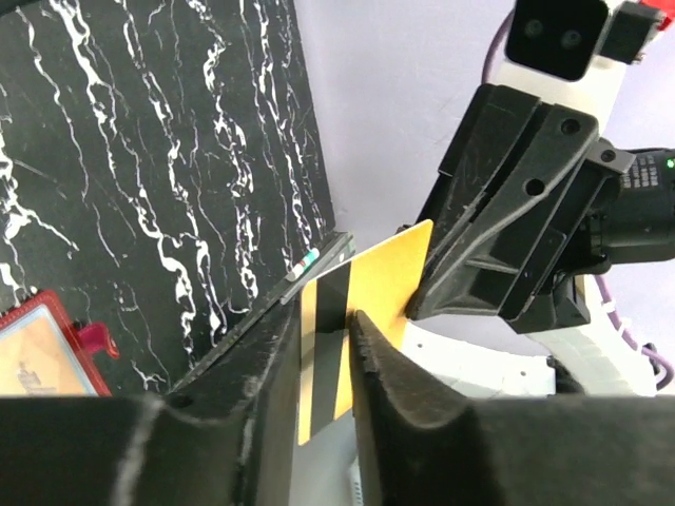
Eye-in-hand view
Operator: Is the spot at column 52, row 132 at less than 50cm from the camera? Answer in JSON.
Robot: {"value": true}
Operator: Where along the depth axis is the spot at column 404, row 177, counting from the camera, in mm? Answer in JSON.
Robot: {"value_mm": 740}
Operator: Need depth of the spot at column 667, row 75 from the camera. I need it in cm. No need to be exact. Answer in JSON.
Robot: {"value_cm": 56}
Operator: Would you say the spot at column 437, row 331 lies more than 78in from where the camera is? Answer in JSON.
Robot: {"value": false}
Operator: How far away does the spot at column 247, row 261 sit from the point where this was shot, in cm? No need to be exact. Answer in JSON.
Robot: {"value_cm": 54}
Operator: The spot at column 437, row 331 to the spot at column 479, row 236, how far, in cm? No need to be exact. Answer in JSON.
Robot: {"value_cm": 68}
